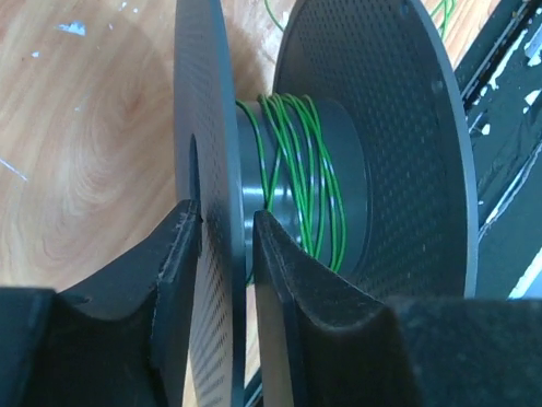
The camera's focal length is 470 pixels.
(1) If you tore the picture into two strips with a vertical tear separating the spool near x=362, y=60 from the disc near x=207, y=167, which strip would the disc near x=207, y=167 be on, the left or right strip?
Solution: Left
(2) To centre the spool near x=362, y=60 in the photo, should the spool near x=362, y=60 be slid left or right, as seen from the camera?
Solution: Left
(3) If the robot collected items in top-down order as shown in the photo, which of the spool near x=362, y=60 or the disc near x=207, y=167 would be collected later?
Solution: The disc
